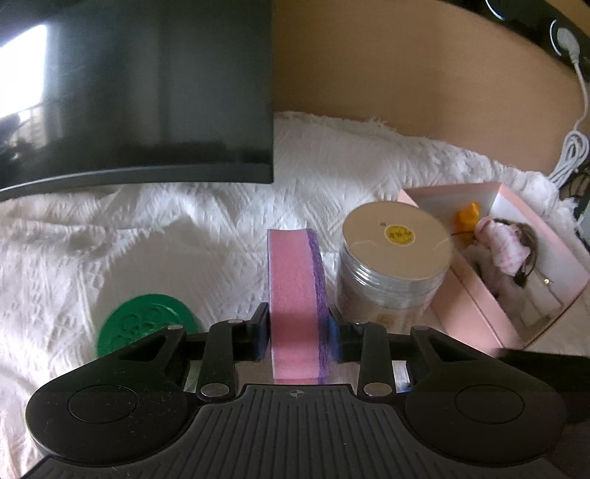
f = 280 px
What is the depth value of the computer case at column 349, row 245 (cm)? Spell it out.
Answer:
Computer case not visible
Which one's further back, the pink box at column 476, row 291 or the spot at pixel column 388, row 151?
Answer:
The spot at pixel column 388, row 151
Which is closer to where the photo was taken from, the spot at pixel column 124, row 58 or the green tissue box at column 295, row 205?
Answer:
Not in frame
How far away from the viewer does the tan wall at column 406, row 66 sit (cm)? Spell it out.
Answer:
Twenty-seven centimetres
